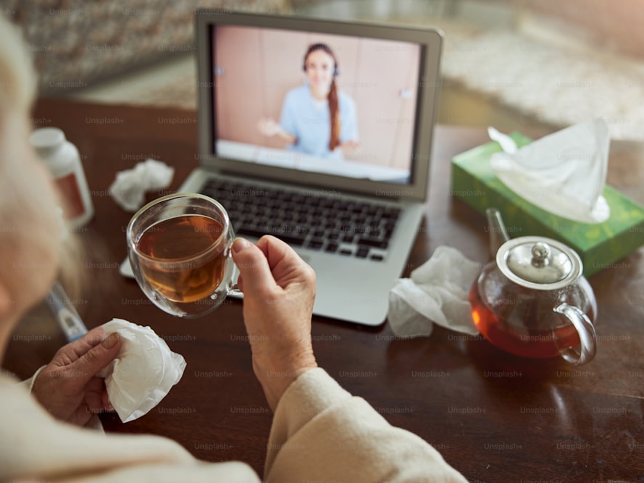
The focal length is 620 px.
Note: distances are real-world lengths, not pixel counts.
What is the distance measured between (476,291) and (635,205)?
345mm

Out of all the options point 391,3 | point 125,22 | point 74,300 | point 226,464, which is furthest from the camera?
point 391,3

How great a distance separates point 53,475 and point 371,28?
2.83ft

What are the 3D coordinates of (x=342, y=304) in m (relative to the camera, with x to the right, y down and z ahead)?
(0.03, 0.10, 0.95)

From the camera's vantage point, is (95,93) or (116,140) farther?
(95,93)

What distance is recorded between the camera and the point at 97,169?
1.27m

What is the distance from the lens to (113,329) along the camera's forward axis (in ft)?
2.61

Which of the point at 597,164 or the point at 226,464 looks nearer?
the point at 226,464

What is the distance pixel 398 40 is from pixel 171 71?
1747 mm

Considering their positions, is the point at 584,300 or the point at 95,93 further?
the point at 95,93

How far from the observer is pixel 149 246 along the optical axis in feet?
2.41

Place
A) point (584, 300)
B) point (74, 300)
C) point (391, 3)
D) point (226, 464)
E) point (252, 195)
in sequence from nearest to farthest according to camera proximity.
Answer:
point (226, 464) < point (584, 300) < point (74, 300) < point (252, 195) < point (391, 3)

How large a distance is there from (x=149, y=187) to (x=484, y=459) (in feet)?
2.57

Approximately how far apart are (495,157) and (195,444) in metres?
0.71

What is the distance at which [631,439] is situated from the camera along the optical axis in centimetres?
76

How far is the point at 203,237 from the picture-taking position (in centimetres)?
72

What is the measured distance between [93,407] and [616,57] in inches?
83.0

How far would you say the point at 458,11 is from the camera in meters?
2.96

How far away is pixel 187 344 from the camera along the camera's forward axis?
903 mm

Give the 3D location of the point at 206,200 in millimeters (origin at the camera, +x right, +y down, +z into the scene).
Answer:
(-137, -49, 736)

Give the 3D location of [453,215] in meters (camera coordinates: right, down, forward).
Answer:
(0.24, -0.05, 1.14)

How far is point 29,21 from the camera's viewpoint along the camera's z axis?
2118 mm

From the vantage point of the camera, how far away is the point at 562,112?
1.92 meters
